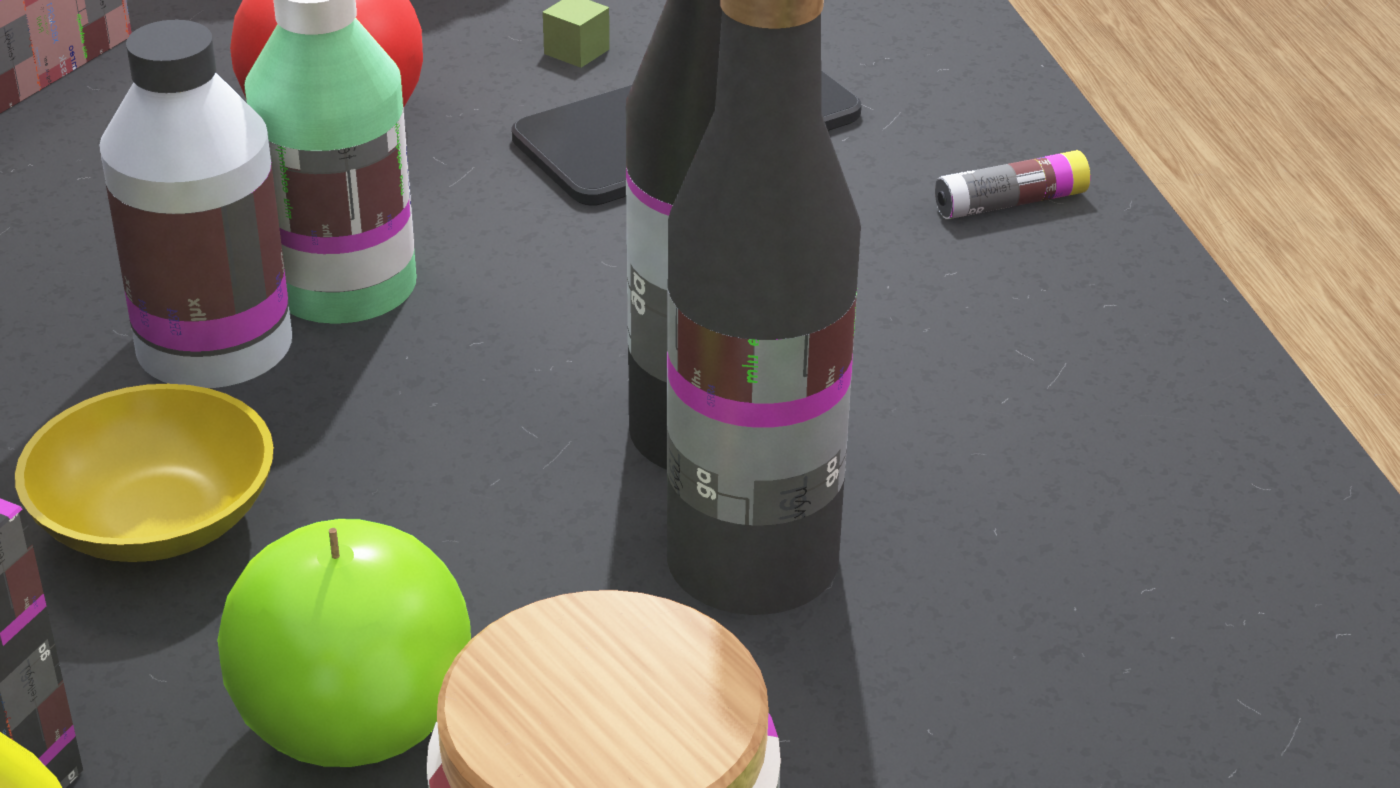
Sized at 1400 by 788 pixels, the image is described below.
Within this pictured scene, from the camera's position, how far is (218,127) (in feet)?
2.64

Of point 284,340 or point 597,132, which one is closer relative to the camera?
point 284,340

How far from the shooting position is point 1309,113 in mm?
2462

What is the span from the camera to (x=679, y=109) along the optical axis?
0.73 metres

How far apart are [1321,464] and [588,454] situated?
269 millimetres

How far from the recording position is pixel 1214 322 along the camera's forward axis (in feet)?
2.94

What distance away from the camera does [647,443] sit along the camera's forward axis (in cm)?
82.1

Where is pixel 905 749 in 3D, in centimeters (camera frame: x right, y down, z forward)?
(6.5, 11.2, 71.2)

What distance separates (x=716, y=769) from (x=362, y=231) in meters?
0.39

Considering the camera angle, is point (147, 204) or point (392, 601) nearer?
point (392, 601)

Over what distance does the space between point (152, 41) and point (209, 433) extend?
0.463ft

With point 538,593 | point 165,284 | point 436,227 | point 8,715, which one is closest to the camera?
point 8,715

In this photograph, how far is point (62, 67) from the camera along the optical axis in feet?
3.40

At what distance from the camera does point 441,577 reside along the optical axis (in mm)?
687

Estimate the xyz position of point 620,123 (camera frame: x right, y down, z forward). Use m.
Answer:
(-0.035, -0.120, 0.998)

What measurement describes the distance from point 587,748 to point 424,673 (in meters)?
0.14

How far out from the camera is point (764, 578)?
29.53 inches
